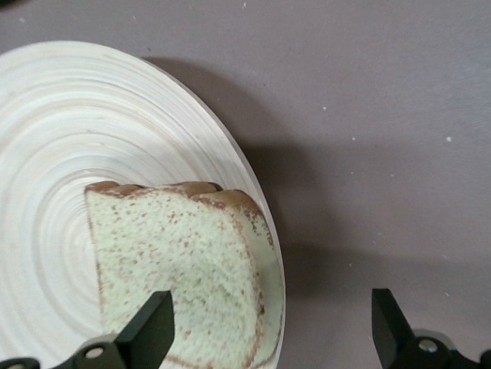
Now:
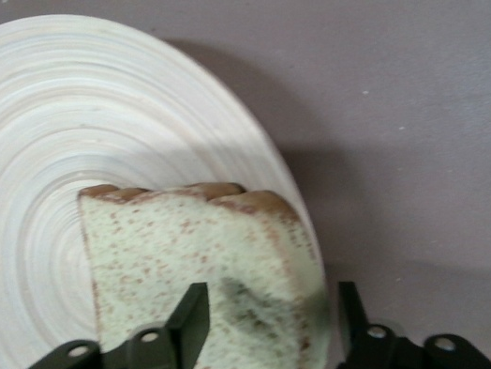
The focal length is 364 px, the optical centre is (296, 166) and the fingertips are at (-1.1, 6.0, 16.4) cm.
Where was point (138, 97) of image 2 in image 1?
[134, 109]
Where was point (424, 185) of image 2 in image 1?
[372, 186]
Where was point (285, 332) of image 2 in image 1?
[247, 302]
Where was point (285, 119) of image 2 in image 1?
[259, 129]
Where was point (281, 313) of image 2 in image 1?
[243, 286]
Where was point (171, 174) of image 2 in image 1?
[163, 173]
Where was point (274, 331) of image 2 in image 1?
[238, 301]
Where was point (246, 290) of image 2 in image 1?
[218, 269]
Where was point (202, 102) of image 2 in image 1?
[186, 116]
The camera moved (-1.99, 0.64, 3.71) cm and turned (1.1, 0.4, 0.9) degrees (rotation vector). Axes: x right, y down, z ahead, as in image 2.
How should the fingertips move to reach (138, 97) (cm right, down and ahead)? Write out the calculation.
In image 1: (134, 109)
Lens distortion: small
Corrected for the turn = (134, 109) rotated by (-1.1, -0.4, -0.9) degrees = (131, 119)
Disparity in y = 119 - 97 = 22 px
Pixels from centre = 119 - 166 = -47 px
Depth = (focal length · move down - pixels from centre · move ahead) / disparity = (364 · 0.64 - (-47) · 3.71) / 22 = (232.96 - (-174.37)) / 22 = 407.33 / 22 = 18.5 cm
Right of the camera = (x - centre x) · depth / focal length = (138 - 296) · 18.5 / 364 = -8.0 cm
Down from the camera = (y - centre y) · depth / focal length = (97 - 166) · 18.5 / 364 = -3.5 cm
From the fingertips = (right, down, depth) - fingertips = (-8.0, -3.5, 18.5) - (-1.1, 6.0, 16.4) = (-6.9, -9.5, 2.1) cm
If I closed now, would that point be between the fingertips? no
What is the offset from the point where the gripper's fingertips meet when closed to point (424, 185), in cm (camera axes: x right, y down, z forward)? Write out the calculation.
In image 1: (372, 186)
Lens distortion: small
Corrected for the turn = (372, 186) rotated by (-1.1, -0.4, -0.9) degrees = (370, 192)
Disparity in x = 370 - 424 = -54 px
Pixels from centre = 370 - 296 = 74 px
Depth = (focal length · move right - pixels from centre · move ahead) / disparity = (364 · (-1.99) - 74 · 3.71) / (-54) = (-724.36 - 274.54) / (-54) = -998.9 / (-54) = 18.5 cm
Right of the camera = (x - centre x) · depth / focal length = (424 - 296) · 18.5 / 364 = 6.5 cm
Down from the camera = (y - centre y) · depth / focal length = (185 - 166) · 18.5 / 364 = 1.0 cm
From the fingertips = (right, down, depth) - fingertips = (6.5, 1.0, 18.5) - (-1.1, 6.0, 16.4) = (7.6, -5.0, 2.1) cm
If I closed now, would that point be between the fingertips? no
